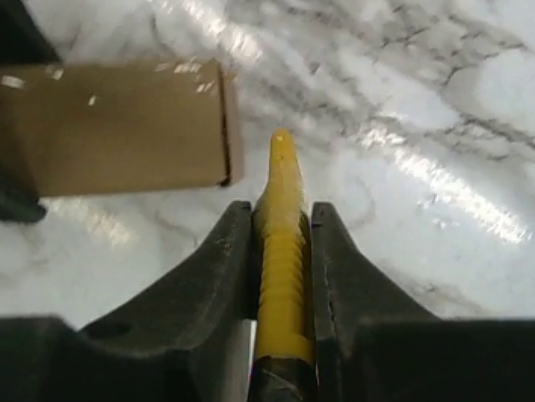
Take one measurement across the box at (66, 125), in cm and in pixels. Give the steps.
True size ≈ 5.0 cm
Edges: (64, 65), (70, 194)
Apparent size = sqrt((70 - 64)^2 + (194 - 65)^2) = 129 px
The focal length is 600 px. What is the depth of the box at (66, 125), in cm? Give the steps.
Depth = focal length * true size / apparent size = 600 * 5.0 / 129 = 23.3 cm
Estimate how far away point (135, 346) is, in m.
0.066
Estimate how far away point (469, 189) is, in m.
0.335
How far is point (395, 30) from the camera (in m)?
0.332
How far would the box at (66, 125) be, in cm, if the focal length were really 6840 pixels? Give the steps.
Depth = focal length * true size / apparent size = 6840 * 5.0 / 129 = 265.1 cm
